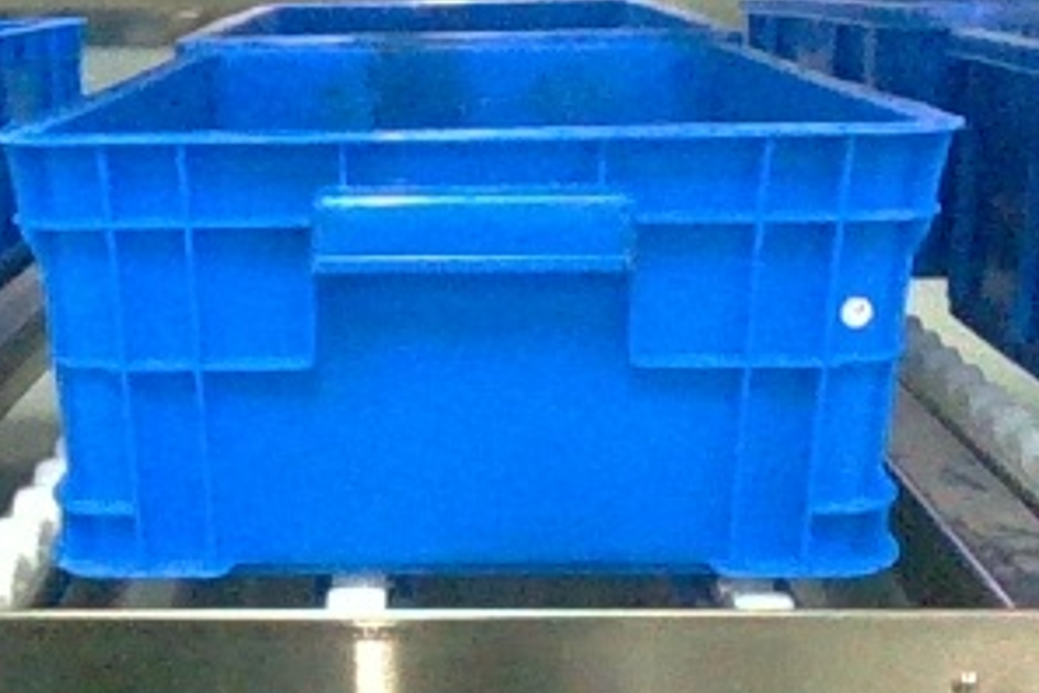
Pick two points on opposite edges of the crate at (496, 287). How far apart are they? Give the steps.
True size ≈ 29.1 cm
Edges: (47, 287), (907, 287)
Apparent size = 907 − 47 = 860 px
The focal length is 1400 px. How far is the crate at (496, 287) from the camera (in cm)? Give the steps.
Depth = focal length × true size ÷ apparent size = 1400 × 29.1 ÷ 860 = 47.4 cm
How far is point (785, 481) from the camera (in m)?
0.492
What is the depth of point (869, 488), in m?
0.496
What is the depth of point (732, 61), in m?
0.758
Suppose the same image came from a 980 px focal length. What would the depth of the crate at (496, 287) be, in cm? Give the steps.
Depth = focal length × true size ÷ apparent size = 980 × 29.1 ÷ 860 = 33.2 cm
